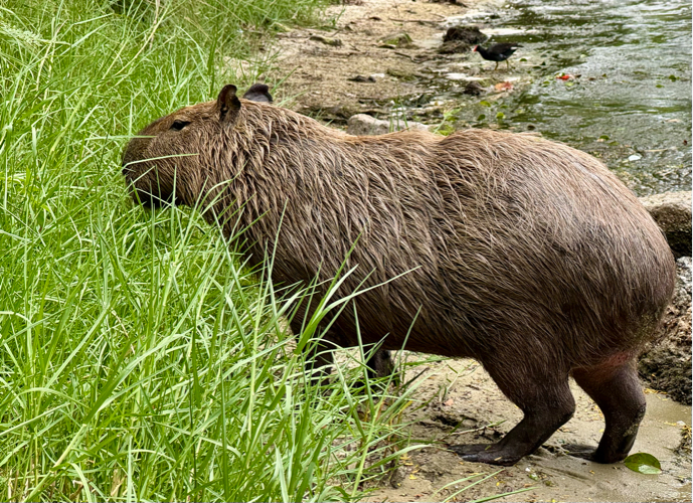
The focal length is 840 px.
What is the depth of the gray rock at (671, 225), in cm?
489.8
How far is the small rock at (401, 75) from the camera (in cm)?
955.5
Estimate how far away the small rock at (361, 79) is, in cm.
907.0
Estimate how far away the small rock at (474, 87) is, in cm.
879.7
